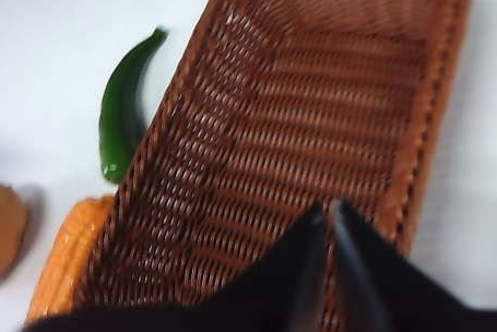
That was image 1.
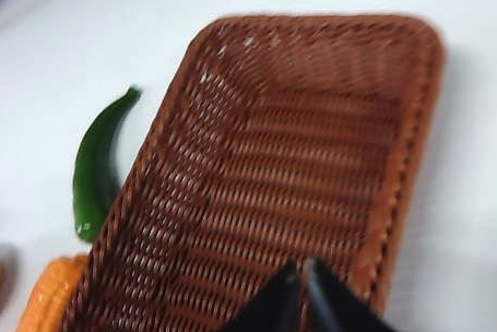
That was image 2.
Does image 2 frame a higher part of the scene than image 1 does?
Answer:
yes
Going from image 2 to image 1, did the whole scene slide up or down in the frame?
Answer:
up
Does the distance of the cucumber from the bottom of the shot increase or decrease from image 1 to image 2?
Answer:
decrease
